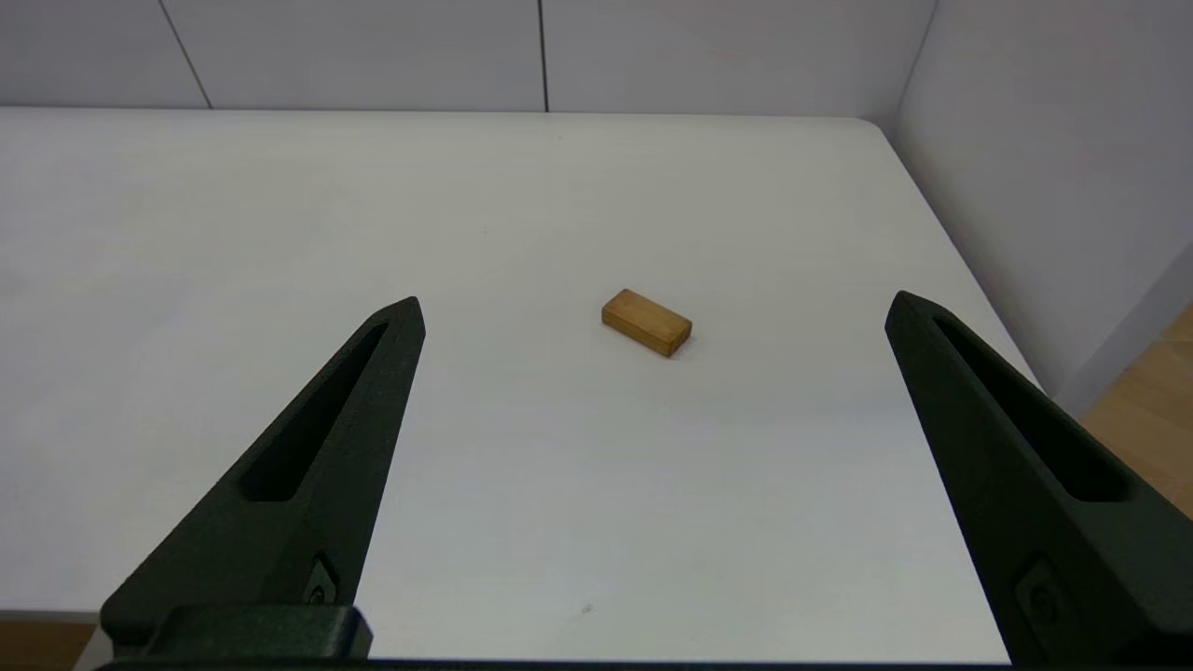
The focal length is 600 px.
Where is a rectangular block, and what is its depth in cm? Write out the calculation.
Pixel: (646, 322)
Endpoints: (607, 302), (684, 342)
Span in pixels = sqrt((684 - 607)**2 + (342 - 302)**2) = 87 px
Actual span ~ 6.4 cm
Depth = focal length * actual span / span in pixels = 600 * 6.4 / 87 = 44.1 cm
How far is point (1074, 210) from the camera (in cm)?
43.2
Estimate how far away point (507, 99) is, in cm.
70.2
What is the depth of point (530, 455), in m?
0.365
